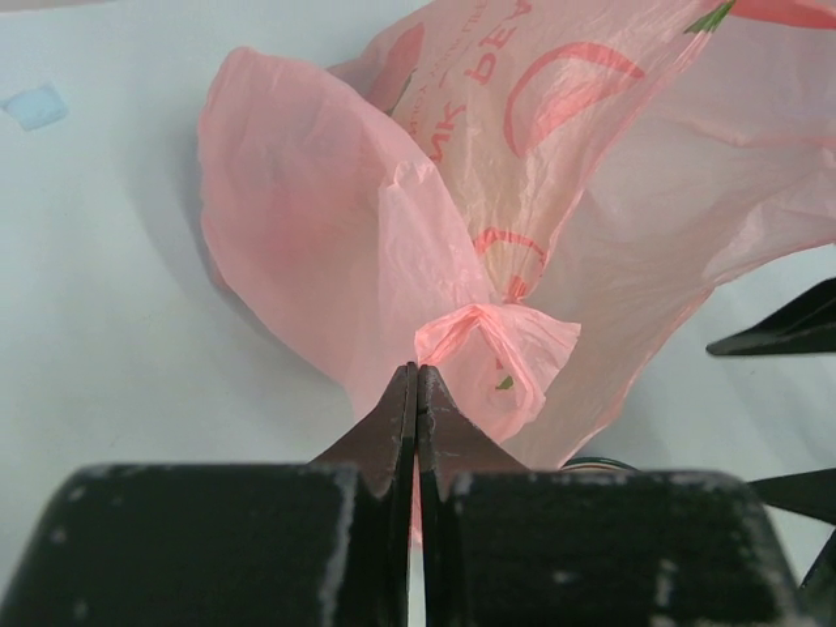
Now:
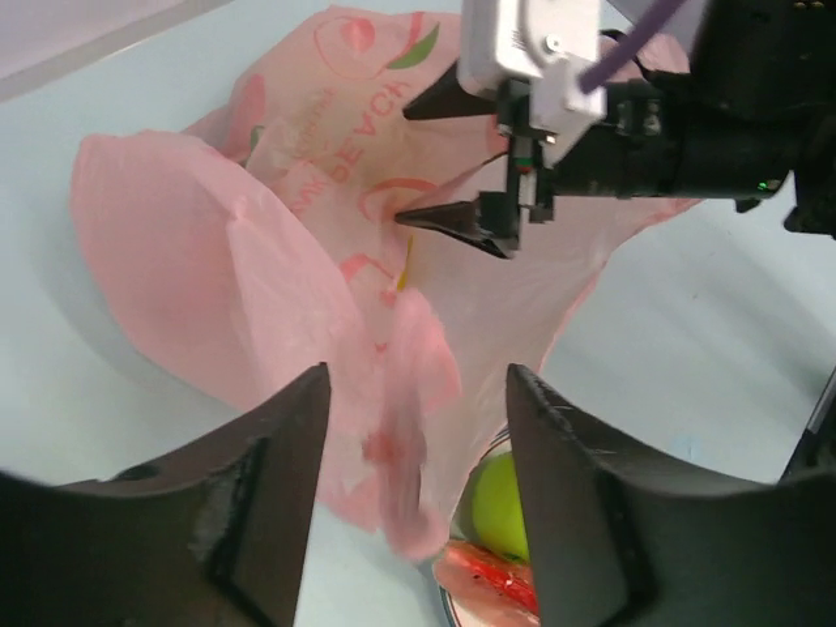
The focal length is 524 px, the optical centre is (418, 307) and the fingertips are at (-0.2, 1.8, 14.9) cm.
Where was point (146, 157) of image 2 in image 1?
[307, 83]
